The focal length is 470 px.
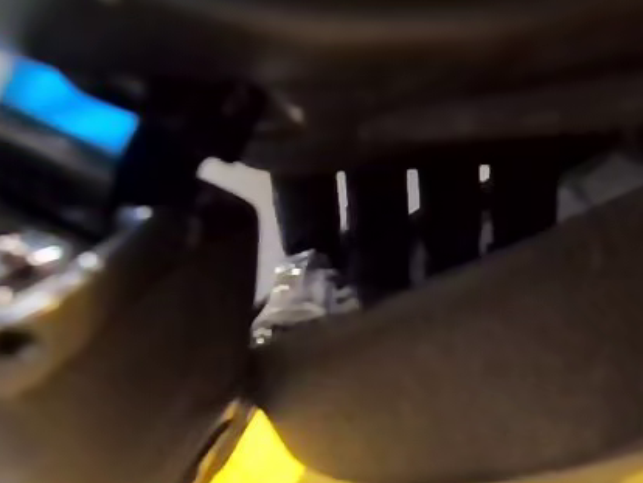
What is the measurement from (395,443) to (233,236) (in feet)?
0.123

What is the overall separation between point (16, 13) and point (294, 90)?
0.083 feet

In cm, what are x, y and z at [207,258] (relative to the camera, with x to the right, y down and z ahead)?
(-1.2, 0.2, 5.2)

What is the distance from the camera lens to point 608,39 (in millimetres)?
39

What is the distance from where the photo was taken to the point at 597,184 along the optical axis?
0.065 m

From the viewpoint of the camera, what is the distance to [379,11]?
39 mm

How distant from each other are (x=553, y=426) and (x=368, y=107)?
48 millimetres

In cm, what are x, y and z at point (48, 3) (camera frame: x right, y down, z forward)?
(-2.3, -2.0, 4.4)

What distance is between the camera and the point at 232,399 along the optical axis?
0.194ft

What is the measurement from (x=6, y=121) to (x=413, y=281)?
2.37 inches

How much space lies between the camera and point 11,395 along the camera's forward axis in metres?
0.044

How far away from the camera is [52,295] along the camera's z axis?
1.61 inches

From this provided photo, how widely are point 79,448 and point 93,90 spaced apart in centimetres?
3.6

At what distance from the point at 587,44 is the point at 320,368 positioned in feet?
0.152

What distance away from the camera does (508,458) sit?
0.063m

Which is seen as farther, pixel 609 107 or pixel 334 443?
pixel 334 443

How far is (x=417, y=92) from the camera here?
1.80 inches

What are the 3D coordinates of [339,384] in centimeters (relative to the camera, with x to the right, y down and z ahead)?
(0.2, 1.9, 6.1)

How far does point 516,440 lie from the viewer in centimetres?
6.1

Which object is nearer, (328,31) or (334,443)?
(328,31)
